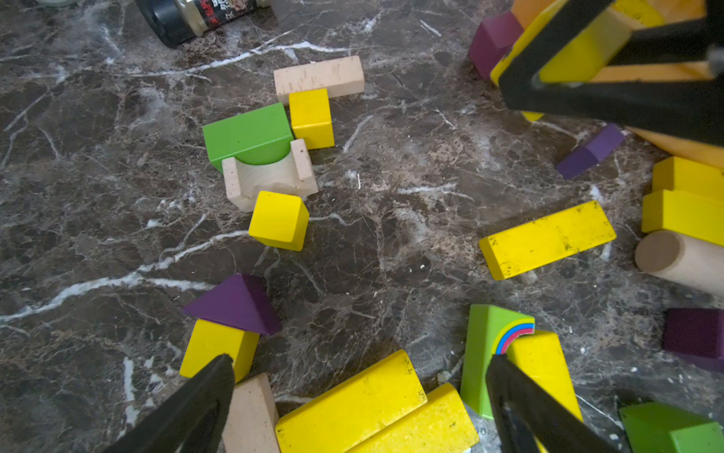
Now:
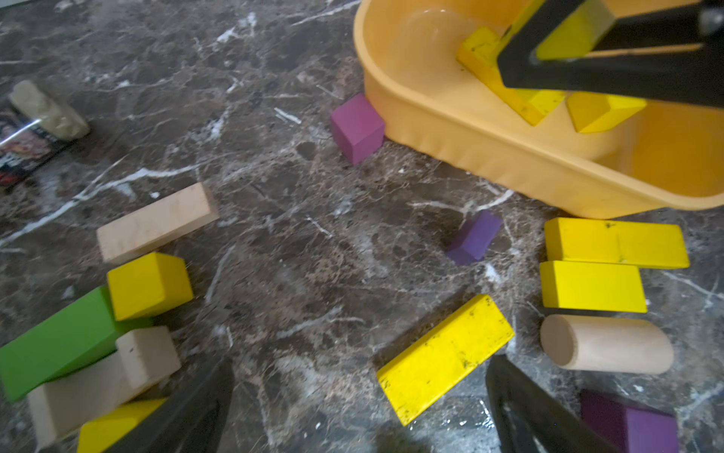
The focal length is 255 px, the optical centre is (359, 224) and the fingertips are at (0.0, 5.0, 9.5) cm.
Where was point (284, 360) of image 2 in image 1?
[401, 210]
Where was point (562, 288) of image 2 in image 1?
[668, 213]
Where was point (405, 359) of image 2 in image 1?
[513, 229]
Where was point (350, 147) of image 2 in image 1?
[495, 50]
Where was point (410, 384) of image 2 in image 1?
[515, 248]
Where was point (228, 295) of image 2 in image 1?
[362, 151]
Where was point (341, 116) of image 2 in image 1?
[489, 24]
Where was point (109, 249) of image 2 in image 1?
[281, 87]
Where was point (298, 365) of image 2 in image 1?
[412, 217]
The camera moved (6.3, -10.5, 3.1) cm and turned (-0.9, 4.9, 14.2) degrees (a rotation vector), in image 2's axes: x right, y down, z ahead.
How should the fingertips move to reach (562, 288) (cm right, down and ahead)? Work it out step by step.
In image 1: (668, 213)
Lens distortion: small
With the camera's turn undone = (668, 213) rotated by (0.9, -4.9, -14.2) degrees = (609, 144)
Disparity in y = 144 - 288 = -144 px
Pixels from centre = 144 - 224 = -80 px
Depth = (focal length × move down - pixels from centre × move ahead) / disparity = (255 × (-10.5) - (-80) × 3.1) / (-144) = (-2677.5 - (-248)) / (-144) = -2429.5 / (-144) = 16.9 cm
Right of the camera ≈ 13.5 cm
Down from the camera ≈ 4.0 cm
From the fingertips = (right, down, depth) - fingertips = (13.5, 4.0, 16.9) - (0.0, 5.0, 9.5) = (13.5, -1.0, 7.4) cm
If I closed now, would that point be between the fingertips? no
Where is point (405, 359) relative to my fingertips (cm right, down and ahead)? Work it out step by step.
In image 1: (513, 229)
Lens distortion: small
With the camera's turn undone = (513, 229) rotated by (0.9, -4.9, -14.2) degrees = (481, 191)
Disparity in y = 191 - 359 = -168 px
Pixels from centre = 191 - 224 = -33 px
Depth = (focal length × move down - pixels from centre × move ahead) / disparity = (255 × (-10.5) - (-33) × 3.1) / (-168) = (-2677.5 - (-102.3)) / (-168) = -2575.2 / (-168) = 15.3 cm
Right of the camera ≈ 2.8 cm
Down from the camera ≈ 7.6 cm
From the fingertips = (right, down, depth) - fingertips = (2.8, 7.6, 15.3) - (0.0, 5.0, 9.5) = (2.8, 2.6, 5.8) cm
If I closed now, would that point be between the fingertips? no
